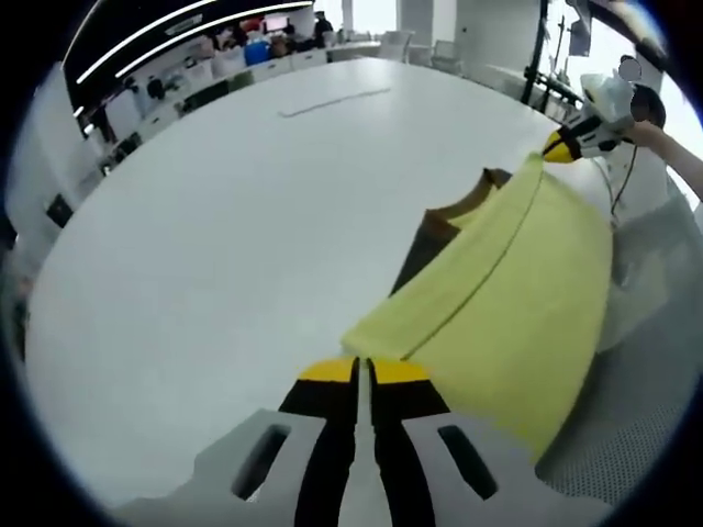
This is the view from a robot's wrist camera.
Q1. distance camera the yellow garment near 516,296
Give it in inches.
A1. 6 inches from the camera.

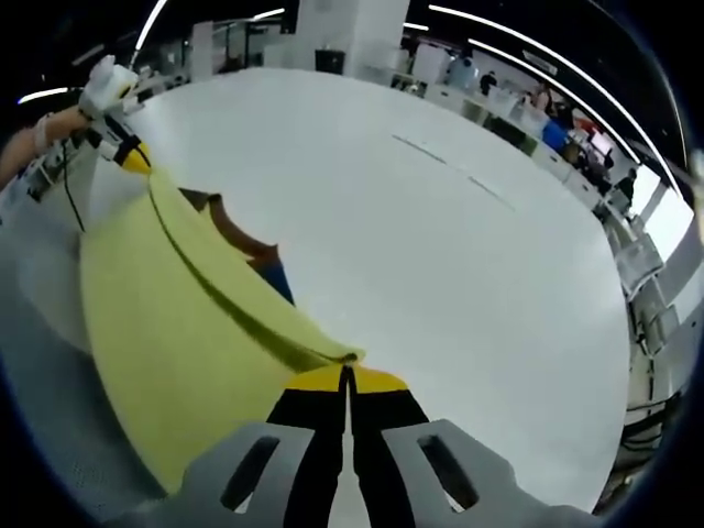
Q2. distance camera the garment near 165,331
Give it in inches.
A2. 5 inches from the camera.

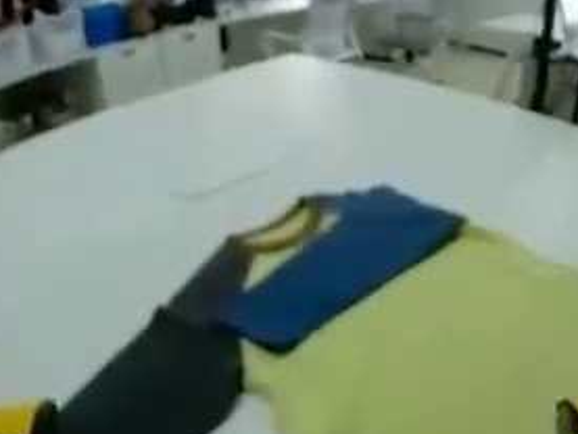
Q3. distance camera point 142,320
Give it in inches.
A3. 17 inches from the camera.

